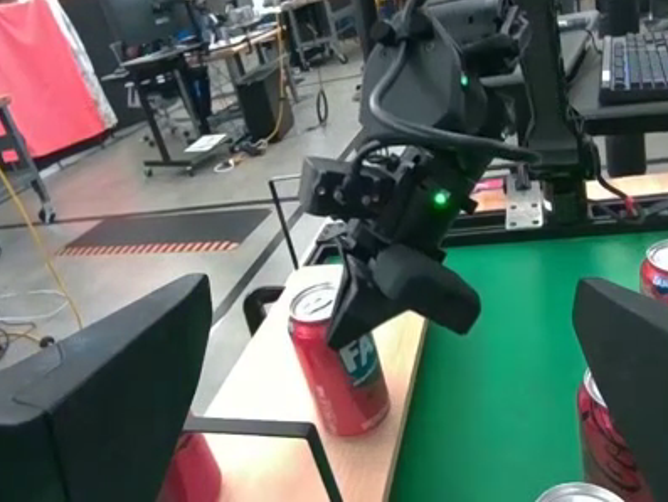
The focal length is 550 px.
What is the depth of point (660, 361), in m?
0.08
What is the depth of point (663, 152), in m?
2.50
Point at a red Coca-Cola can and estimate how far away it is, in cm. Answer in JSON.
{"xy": [192, 477], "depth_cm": 40.9}
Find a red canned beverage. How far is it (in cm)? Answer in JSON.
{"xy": [345, 378], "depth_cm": 43.8}
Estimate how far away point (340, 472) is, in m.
0.43
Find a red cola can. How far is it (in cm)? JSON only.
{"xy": [611, 470], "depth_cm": 34.9}
